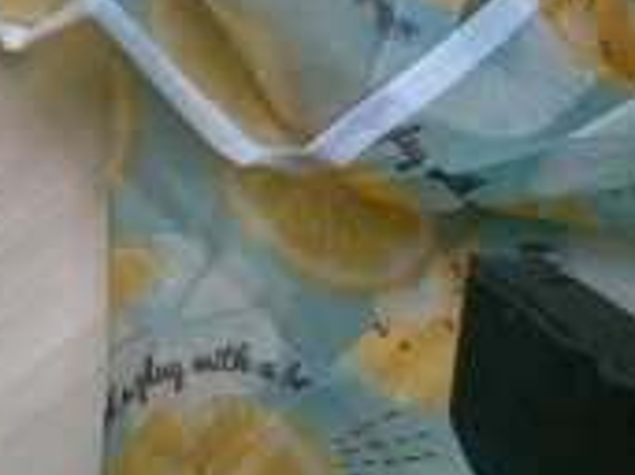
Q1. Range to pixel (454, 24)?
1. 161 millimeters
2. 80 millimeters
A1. 1

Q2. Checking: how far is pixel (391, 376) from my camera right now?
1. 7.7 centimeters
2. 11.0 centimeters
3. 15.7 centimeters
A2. 3

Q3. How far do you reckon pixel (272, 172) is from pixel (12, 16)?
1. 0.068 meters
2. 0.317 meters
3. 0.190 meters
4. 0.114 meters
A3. 1

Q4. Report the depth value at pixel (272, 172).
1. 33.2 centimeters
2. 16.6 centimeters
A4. 2

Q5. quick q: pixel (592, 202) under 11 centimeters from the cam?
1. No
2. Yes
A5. 1

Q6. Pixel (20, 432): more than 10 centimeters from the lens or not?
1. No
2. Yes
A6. 2

